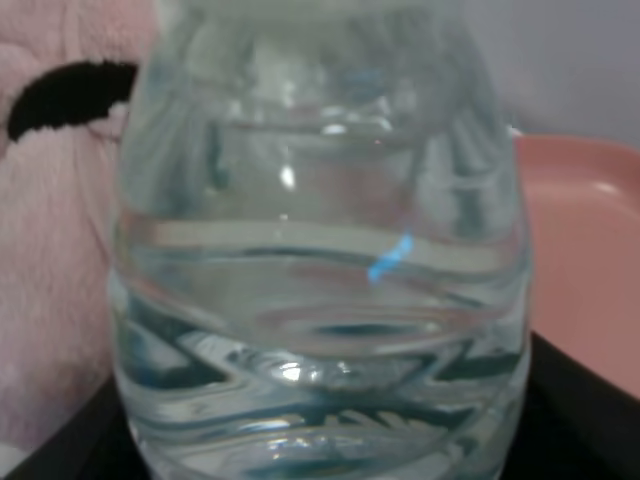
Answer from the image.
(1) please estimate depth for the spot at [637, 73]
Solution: approx. 28.1 cm
